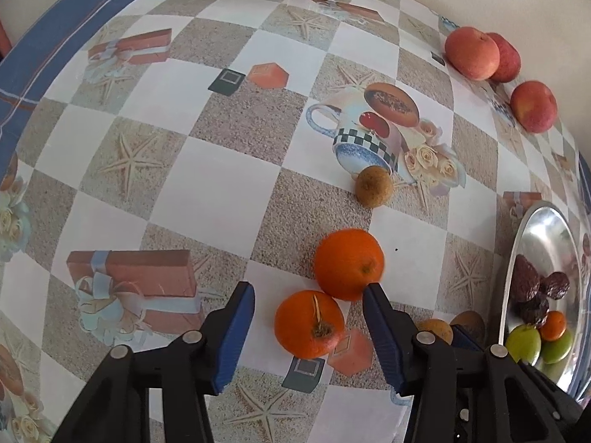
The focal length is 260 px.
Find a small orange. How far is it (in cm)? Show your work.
Location: (349, 256)
Edges: (321, 287), (374, 238)
Size in pixels = sqrt((374 - 321)^2 + (287 - 238)^2) = 72 px
Actual size ≈ 3.8 cm
Depth = focal length * actual size / size in pixels = 260 * 3.8 / 72 = 13.7 cm
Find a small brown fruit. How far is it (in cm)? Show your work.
Location: (373, 183)
Edges: (365, 168), (380, 205)
Size in pixels = sqrt((380 - 365)^2 + (205 - 168)^2) = 40 px
Actual size ≈ 2.5 cm
Depth = focal length * actual size / size in pixels = 260 * 2.5 / 40 = 16.2 cm
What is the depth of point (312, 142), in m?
0.17
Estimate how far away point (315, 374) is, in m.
0.14
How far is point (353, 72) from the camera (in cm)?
19.4
